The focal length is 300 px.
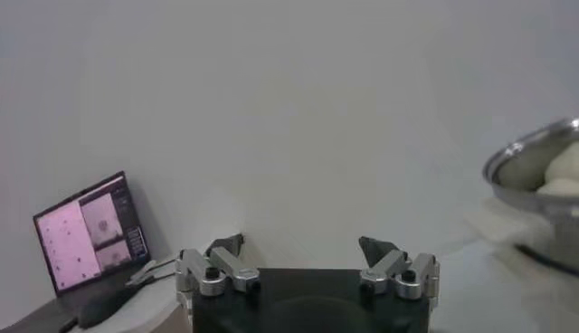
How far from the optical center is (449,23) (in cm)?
57.5

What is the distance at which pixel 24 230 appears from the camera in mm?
894

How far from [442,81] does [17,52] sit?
109.3cm

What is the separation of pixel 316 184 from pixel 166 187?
0.39m

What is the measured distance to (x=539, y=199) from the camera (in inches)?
9.78

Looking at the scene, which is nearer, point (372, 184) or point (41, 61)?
point (372, 184)

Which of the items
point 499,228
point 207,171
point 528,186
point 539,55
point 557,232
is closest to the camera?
point 557,232

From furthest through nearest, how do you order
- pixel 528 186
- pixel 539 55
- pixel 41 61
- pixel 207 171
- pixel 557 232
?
pixel 41 61 > pixel 207 171 > pixel 539 55 > pixel 528 186 > pixel 557 232

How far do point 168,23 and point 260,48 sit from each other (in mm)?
240

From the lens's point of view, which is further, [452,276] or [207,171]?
[207,171]

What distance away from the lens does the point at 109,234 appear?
2.579 ft

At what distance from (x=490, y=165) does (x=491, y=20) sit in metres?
0.35

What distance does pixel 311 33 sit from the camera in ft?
2.10

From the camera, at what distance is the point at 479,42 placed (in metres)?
0.57

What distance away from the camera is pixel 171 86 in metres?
0.73

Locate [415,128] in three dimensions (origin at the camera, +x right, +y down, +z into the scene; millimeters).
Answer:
(260, -81, 618)

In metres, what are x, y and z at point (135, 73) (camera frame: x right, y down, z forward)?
(-0.393, -0.237, 0.745)

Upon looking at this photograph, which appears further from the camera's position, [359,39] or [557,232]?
[359,39]

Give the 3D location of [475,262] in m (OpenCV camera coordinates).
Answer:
(0.347, 0.178, 0.555)

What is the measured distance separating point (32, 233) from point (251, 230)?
70.5cm

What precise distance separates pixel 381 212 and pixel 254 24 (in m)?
0.50

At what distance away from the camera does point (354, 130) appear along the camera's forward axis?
2.121 ft

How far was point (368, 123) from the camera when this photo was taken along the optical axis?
63.8 cm
